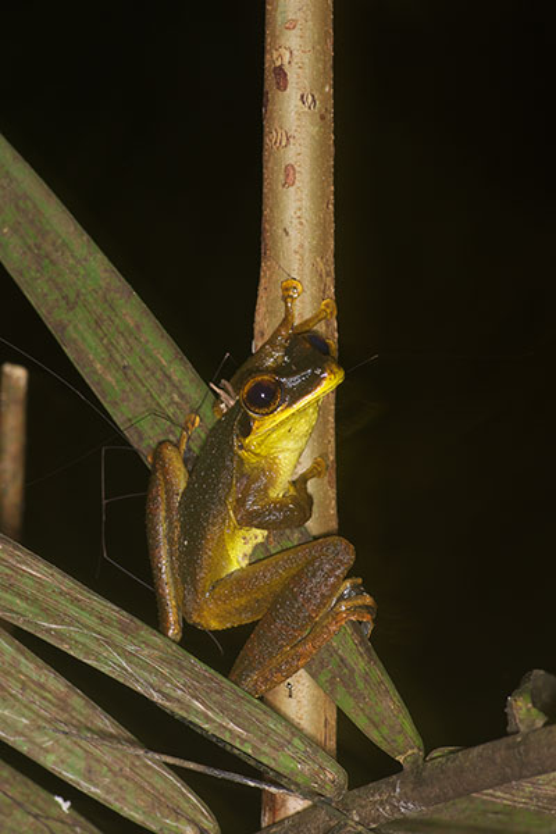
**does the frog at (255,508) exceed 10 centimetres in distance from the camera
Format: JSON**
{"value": true}

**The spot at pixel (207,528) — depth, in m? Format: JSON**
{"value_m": 0.202}

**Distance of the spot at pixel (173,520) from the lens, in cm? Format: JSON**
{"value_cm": 20.5}

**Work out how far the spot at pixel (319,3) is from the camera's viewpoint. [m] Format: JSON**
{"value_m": 0.184}

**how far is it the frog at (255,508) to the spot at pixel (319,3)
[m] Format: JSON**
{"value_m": 0.074}

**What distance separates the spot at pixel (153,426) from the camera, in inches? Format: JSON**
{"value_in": 7.4}

